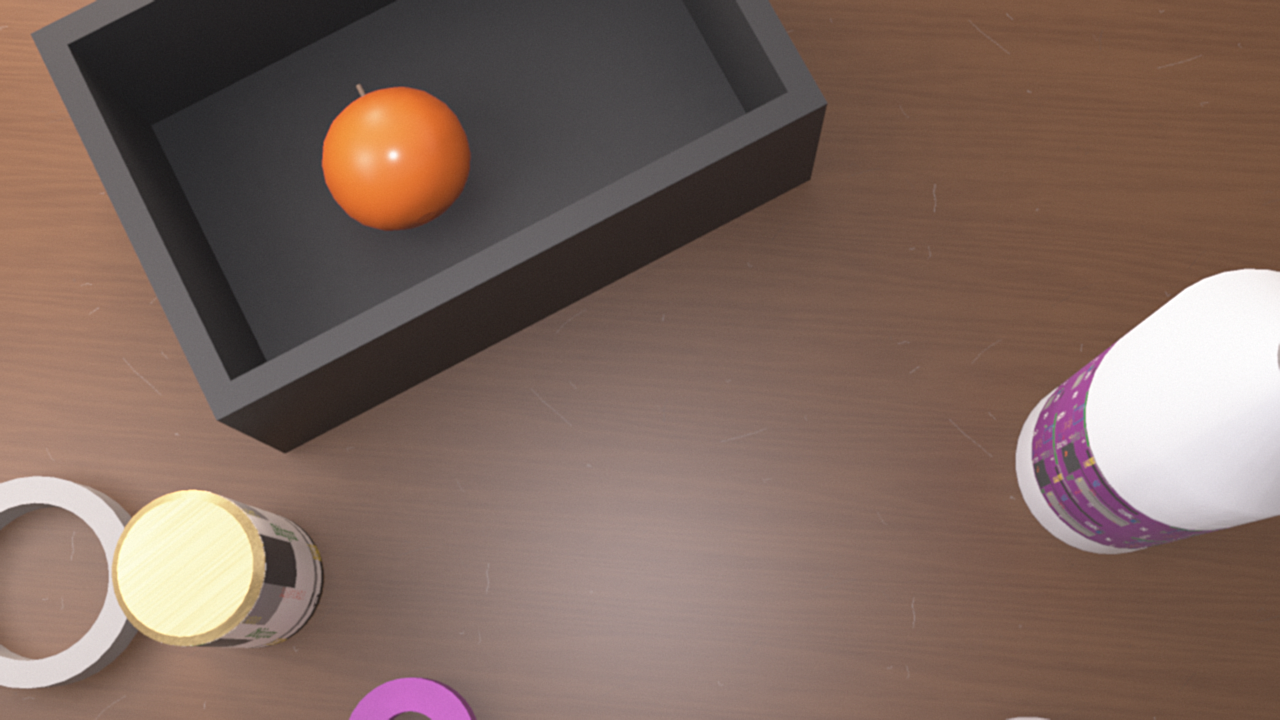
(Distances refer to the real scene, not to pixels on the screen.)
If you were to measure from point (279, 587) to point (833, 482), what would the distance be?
0.894 feet

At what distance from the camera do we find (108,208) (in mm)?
866

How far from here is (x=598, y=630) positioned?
819 millimetres

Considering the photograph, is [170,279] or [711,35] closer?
[170,279]

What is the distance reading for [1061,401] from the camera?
0.736 meters

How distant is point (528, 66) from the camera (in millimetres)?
868

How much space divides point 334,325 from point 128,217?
13.7cm

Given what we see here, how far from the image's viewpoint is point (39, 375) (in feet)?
2.795

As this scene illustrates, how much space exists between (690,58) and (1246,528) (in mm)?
363

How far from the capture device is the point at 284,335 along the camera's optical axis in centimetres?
84.8

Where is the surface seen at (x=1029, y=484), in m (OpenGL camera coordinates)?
(0.186, -0.060, -0.800)

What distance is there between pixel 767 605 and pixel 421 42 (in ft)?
1.116

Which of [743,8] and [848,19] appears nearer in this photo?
[743,8]

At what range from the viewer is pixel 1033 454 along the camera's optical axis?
0.781m

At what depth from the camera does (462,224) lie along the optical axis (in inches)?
33.63

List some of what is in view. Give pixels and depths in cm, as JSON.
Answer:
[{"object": "can", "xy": [215, 573], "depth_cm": 70.8}]

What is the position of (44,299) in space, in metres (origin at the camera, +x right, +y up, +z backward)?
(-0.306, 0.031, -0.859)
